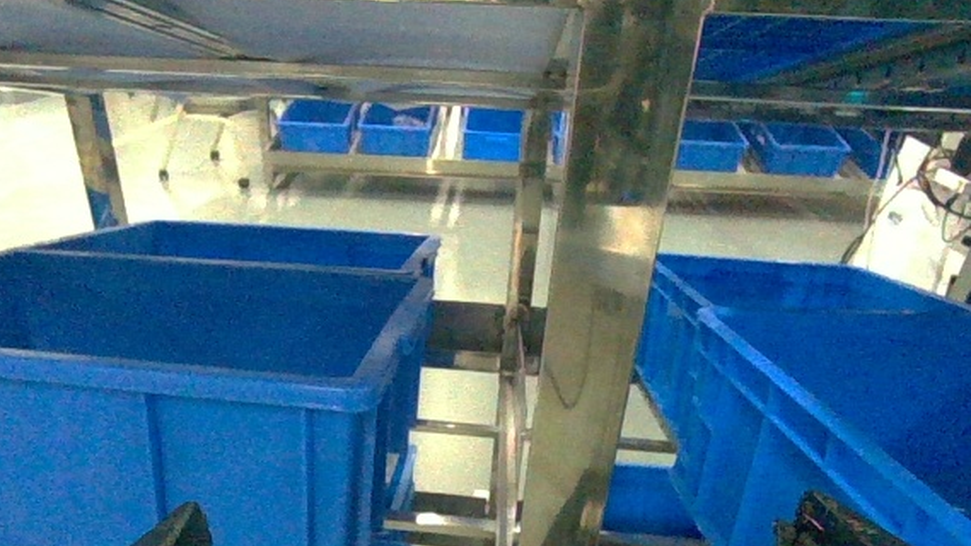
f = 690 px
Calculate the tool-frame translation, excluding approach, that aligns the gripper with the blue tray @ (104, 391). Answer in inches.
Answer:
left: 8.2in and down: 6.0in
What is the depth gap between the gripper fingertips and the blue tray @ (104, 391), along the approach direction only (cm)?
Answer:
around 27.9cm
